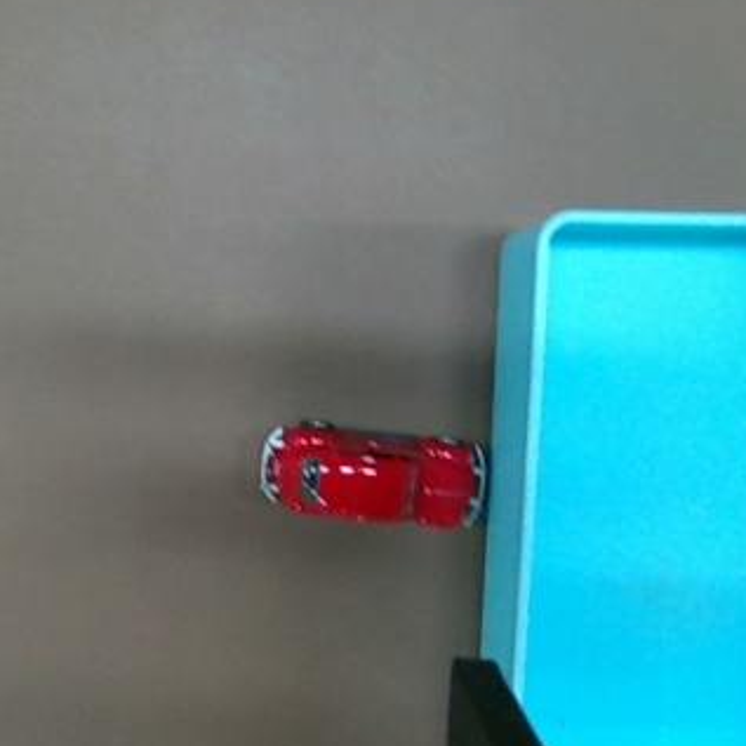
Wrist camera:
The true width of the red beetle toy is 4.6cm.
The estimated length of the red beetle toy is 11.6cm.
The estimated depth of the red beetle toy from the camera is 45.6cm.
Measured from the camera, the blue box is 49.1cm away.
